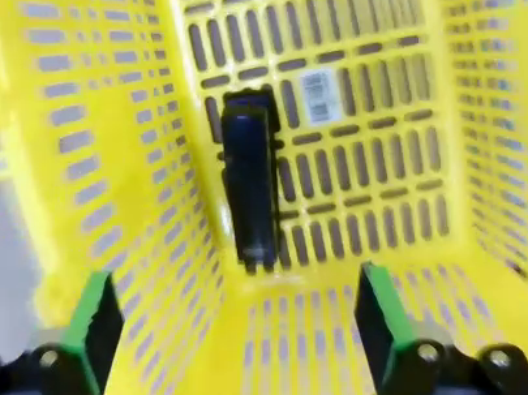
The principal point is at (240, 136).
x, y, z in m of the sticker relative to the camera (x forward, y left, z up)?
[0.287, -0.051, 0.026]
